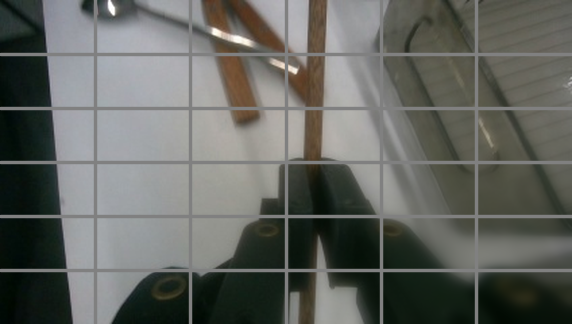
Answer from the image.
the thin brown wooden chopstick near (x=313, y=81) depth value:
3.3 in
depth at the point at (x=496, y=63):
8.1 in
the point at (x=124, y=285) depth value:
7.0 in
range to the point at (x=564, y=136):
7.5 in
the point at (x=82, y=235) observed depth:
7.3 in
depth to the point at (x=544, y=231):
4.8 in
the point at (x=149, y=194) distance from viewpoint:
7.5 in
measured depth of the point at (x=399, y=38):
6.9 in
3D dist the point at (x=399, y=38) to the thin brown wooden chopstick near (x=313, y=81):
4.8 in
